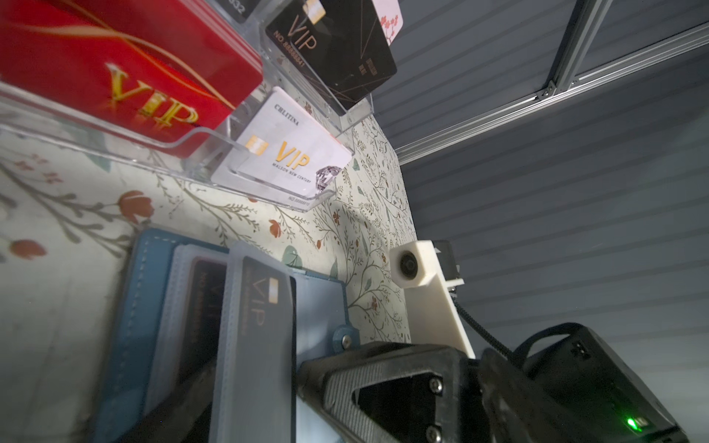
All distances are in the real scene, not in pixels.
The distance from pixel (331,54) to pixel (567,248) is 27.6 inches.
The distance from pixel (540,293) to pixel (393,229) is 16.6 inches.
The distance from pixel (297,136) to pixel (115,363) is 4.6 inches.
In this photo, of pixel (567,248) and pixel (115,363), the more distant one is pixel (567,248).
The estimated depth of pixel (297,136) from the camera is 5.6 inches.
